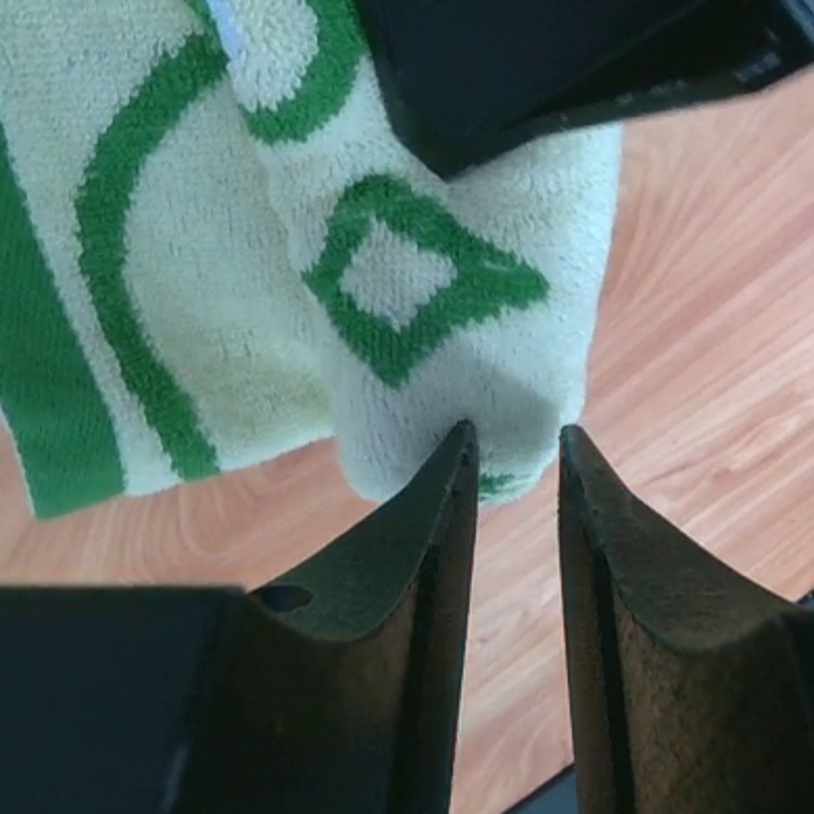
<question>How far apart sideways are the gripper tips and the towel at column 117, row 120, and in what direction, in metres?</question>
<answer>left by 0.067m</answer>
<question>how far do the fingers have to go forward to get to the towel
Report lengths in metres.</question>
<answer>~0.034m</answer>
